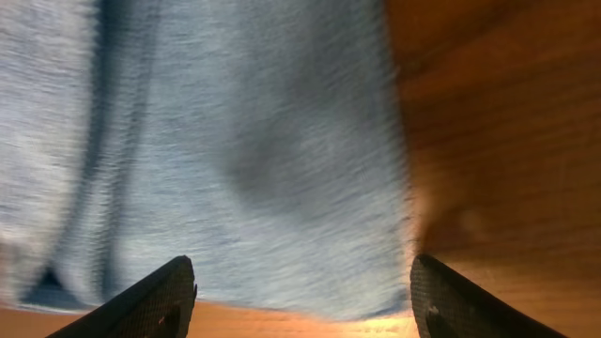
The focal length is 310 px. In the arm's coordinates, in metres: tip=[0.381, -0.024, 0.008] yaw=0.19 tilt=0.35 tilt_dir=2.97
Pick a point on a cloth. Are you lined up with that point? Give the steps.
Cloth: pixel (240, 175)
Spot straight below the gripper: (313, 248)
Offset right in the picture ≈ -0.028 m
Offset up in the picture ≈ 0.025 m
Picture right, in the arm's axes = (cos(yaw), sin(yaw)) = (cos(0.19), sin(0.19)) = (0.982, 0.189)
Picture up, in the arm's axes = (-sin(yaw), cos(yaw)) = (-0.189, 0.982)
Move = offset right · picture right + offset up · picture up = -0.028 · (0.982, 0.189) + 0.025 · (-0.189, 0.982) = (-0.032, 0.019) m
Goal = tip + move = (0.381, -0.024) + (-0.032, 0.019) = (0.349, -0.005) m
Distance to move = √((-0.032)² + 0.019²) = 0.037 m
Lined up (within 0.02 m)? 0.037 ≥ 0.02, so no
